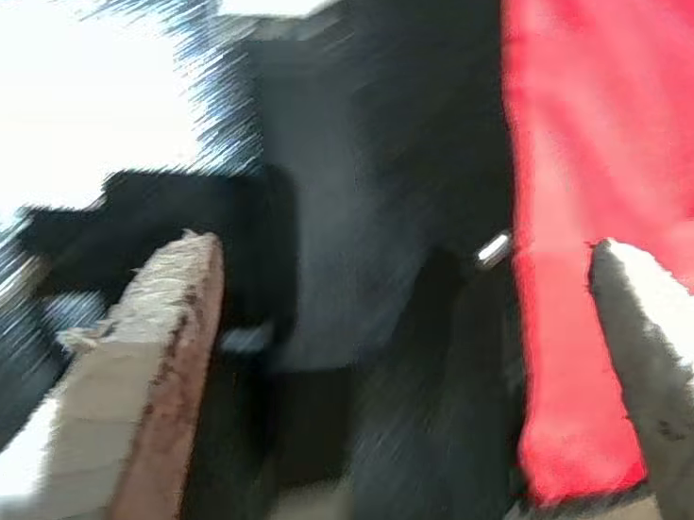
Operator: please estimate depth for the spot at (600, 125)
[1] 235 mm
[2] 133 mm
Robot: [1] 235 mm
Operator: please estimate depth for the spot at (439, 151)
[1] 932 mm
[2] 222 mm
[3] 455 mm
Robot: [2] 222 mm
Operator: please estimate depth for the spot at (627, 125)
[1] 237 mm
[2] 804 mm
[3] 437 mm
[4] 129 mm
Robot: [1] 237 mm
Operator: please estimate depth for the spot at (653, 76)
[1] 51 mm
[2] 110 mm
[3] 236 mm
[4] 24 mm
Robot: [3] 236 mm
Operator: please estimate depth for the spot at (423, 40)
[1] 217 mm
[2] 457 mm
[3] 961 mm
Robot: [1] 217 mm
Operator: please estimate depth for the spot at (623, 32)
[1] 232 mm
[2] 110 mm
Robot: [1] 232 mm
